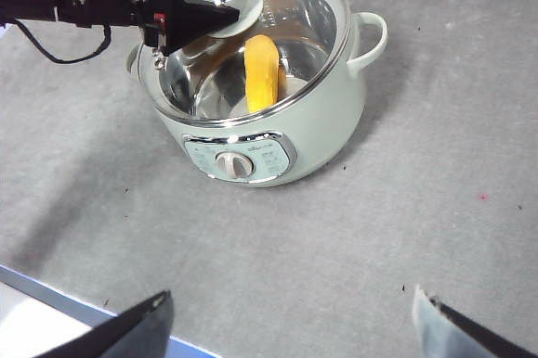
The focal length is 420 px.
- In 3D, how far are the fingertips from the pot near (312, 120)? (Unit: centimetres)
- ~33.0 centimetres
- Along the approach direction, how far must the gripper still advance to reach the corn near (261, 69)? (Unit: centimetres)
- ~42.1 centimetres
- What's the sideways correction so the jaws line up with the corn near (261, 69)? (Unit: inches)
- Left by 1.8 inches
